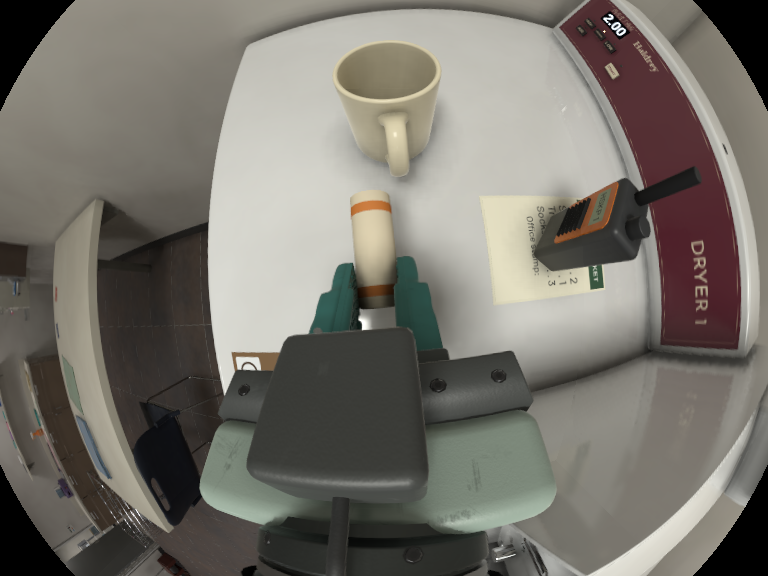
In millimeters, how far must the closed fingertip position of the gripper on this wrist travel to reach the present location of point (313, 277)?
98

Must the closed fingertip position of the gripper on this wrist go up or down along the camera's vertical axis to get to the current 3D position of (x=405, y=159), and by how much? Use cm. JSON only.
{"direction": "up", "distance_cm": 8.2}

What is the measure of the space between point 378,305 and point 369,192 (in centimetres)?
6.7

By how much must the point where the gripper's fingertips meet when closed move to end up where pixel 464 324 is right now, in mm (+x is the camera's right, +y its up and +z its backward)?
(77, -39, -64)

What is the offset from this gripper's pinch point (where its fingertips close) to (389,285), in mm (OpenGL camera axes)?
(7, -4, 15)

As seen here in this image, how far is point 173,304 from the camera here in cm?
125.2

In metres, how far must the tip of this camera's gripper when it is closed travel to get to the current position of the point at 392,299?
0.02

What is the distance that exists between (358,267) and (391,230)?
0.03 meters

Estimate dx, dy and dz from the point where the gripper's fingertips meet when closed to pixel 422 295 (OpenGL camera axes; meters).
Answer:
(0.021, -0.009, 0.043)

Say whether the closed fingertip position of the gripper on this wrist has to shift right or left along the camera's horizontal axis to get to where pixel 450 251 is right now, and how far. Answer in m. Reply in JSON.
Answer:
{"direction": "right", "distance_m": 0.064}

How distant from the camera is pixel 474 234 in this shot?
0.22 metres

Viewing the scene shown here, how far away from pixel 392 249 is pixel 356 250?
0.069 feet

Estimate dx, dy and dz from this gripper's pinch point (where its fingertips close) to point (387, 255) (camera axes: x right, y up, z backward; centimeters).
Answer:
(0.6, 1.3, 1.4)

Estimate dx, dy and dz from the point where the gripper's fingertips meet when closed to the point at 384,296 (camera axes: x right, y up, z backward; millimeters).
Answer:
(4, -10, 17)

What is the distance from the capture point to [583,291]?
212 mm

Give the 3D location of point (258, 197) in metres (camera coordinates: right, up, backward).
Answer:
(-0.135, 0.098, -0.240)

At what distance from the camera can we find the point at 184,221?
3.387 feet

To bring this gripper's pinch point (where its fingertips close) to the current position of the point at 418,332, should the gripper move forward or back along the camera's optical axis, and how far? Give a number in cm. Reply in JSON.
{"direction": "back", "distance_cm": 6.2}

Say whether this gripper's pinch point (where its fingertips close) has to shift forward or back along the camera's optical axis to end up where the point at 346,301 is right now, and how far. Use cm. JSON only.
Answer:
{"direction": "back", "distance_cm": 3.8}

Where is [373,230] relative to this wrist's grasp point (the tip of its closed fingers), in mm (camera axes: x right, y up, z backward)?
(-2, 27, 15)
